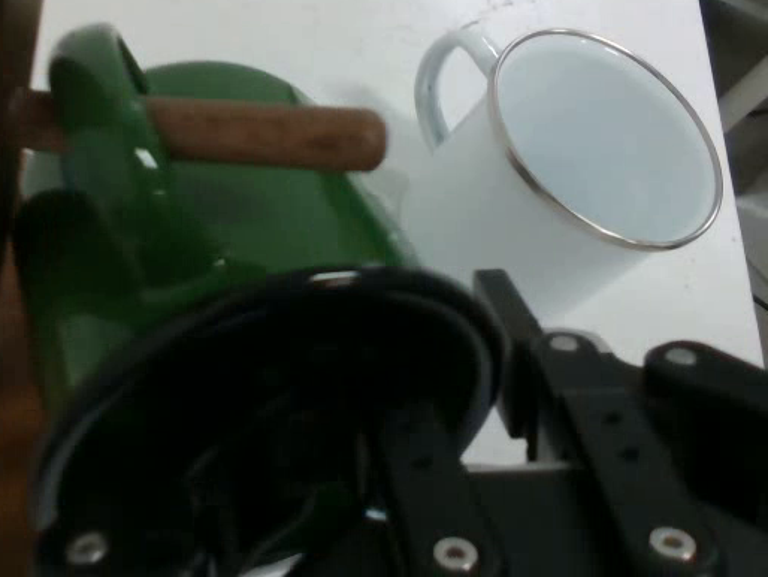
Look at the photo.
width across the white mug at pixel (587, 160): 9.3 centimeters
the low wooden peg at pixel (260, 136) camera depth: 12.3 centimeters
